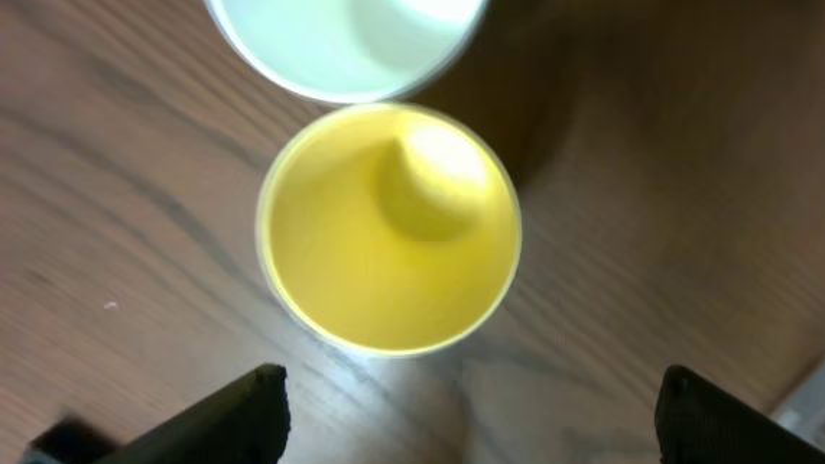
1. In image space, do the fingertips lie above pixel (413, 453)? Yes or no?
yes
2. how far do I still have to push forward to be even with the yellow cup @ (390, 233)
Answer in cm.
11.4
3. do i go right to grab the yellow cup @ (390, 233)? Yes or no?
no
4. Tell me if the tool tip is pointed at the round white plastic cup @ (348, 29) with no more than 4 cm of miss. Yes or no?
no
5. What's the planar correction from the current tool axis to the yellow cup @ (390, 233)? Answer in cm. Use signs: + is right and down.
[-3.3, 2.3]
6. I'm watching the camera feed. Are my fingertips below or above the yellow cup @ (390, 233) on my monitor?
below
